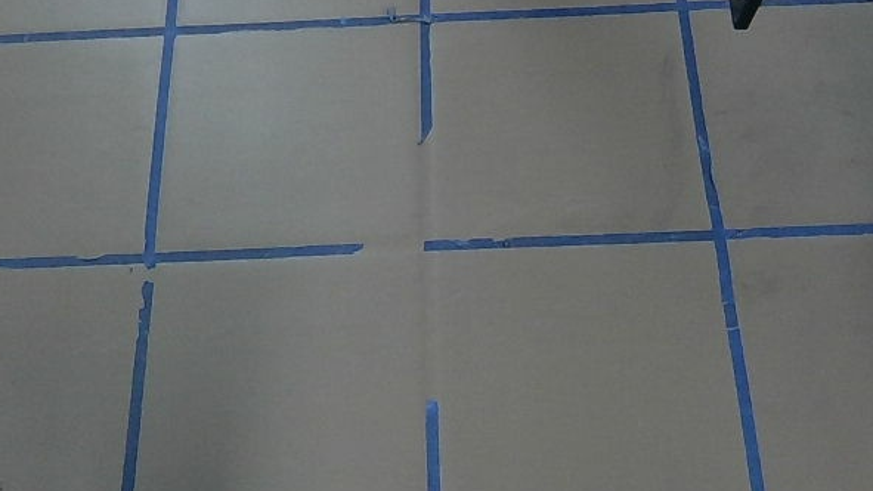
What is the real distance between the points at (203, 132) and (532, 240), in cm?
31.7
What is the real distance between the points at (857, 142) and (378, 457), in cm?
49.8
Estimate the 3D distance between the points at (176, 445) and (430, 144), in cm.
34.0
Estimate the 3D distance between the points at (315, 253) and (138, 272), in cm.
15.5
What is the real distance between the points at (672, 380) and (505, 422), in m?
0.139
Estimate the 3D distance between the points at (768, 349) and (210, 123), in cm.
52.5
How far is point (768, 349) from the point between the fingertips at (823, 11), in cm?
34.7
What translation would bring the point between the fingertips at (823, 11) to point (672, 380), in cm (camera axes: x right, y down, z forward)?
-1.4, 23.1, 26.4
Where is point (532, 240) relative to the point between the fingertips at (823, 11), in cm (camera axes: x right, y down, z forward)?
-12.0, 11.8, 31.6
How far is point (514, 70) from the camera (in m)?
0.950
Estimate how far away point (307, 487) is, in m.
0.803
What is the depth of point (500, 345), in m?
0.842
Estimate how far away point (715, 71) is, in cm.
93.9
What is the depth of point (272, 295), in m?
0.873
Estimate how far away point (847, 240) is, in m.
0.863
